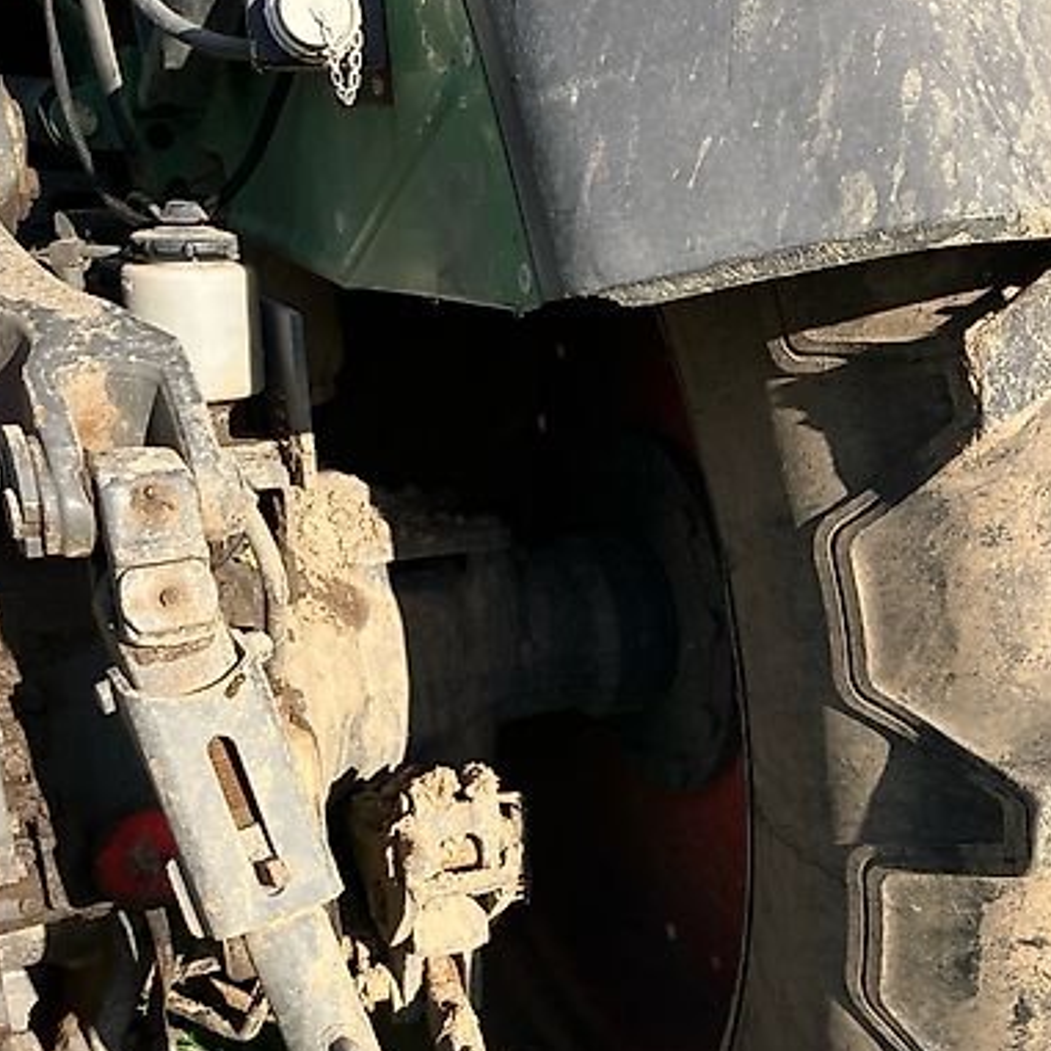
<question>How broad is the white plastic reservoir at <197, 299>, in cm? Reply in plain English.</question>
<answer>The white plastic reservoir at <197, 299> has a width of 9.3 cm.</answer>
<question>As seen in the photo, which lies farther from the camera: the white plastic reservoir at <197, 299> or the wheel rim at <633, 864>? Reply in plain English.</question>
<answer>Of the two, the white plastic reservoir at <197, 299> and the wheel rim at <633, 864>, the farther is the wheel rim.</answer>
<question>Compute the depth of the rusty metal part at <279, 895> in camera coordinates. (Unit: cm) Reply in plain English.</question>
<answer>The camera is separated from the rusty metal part at <279, 895> by 228.9 cm.</answer>
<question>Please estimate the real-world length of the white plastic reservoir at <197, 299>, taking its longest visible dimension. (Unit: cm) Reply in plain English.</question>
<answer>Measured along its longest side, the white plastic reservoir at <197, 299> is about 17.3 cm.</answer>
